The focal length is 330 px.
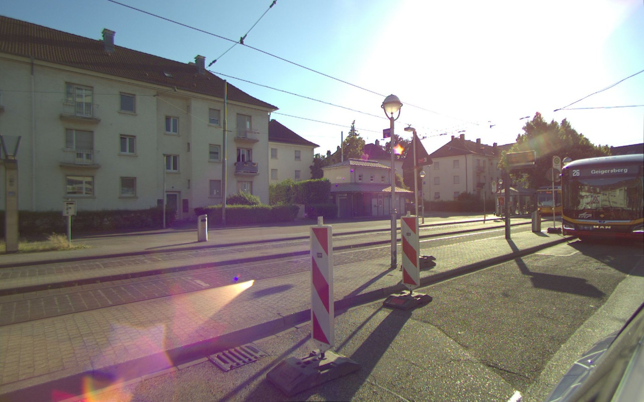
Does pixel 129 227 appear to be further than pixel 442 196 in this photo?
No

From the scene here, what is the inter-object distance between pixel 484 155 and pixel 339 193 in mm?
41815

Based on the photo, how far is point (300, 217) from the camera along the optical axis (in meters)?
30.5

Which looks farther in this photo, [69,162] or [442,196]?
[442,196]

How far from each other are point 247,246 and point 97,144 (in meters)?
16.7

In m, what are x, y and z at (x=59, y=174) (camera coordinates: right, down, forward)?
(-16.28, -1.39, 21.01)

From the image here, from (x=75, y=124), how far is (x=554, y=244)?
26.7 m

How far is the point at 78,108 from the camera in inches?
865

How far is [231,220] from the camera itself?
24.2 metres

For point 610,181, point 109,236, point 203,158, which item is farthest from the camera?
point 203,158

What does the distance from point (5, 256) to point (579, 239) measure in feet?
64.7

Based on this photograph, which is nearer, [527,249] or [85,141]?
[527,249]

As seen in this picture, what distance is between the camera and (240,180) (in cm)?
2938

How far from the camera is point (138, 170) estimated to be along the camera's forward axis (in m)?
24.0

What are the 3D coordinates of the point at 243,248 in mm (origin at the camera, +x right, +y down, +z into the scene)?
(-2634, 1763, 11870)

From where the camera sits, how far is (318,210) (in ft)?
97.9

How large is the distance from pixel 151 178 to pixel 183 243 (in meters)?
14.2

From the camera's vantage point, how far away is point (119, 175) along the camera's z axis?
76.2 ft

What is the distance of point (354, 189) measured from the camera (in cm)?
3226

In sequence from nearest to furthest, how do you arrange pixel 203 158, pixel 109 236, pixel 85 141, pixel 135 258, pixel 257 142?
pixel 135 258, pixel 109 236, pixel 85 141, pixel 203 158, pixel 257 142

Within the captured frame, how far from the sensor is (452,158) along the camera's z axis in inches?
2485

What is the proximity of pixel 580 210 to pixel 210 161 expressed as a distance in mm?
24236

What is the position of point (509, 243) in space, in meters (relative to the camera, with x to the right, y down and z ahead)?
(6.31, 1.48, 10.94)
